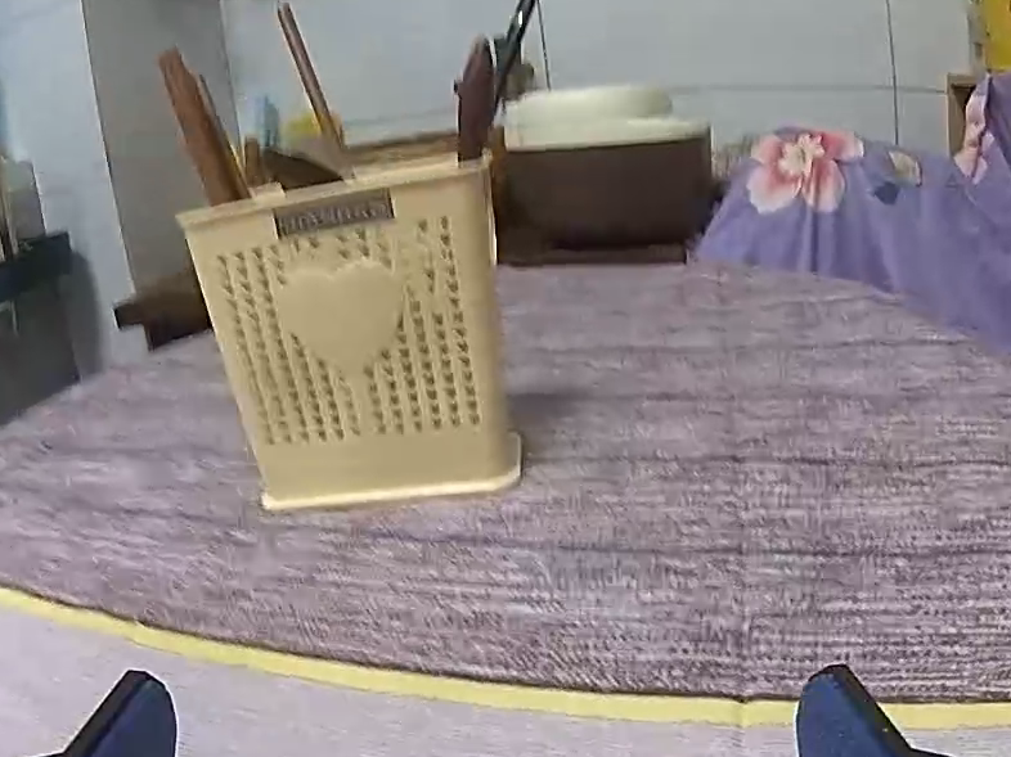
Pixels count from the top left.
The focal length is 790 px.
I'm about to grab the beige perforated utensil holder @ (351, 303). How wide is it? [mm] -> Roughly 131 millimetres.
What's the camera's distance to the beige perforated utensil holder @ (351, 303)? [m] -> Maybe 0.341 metres.
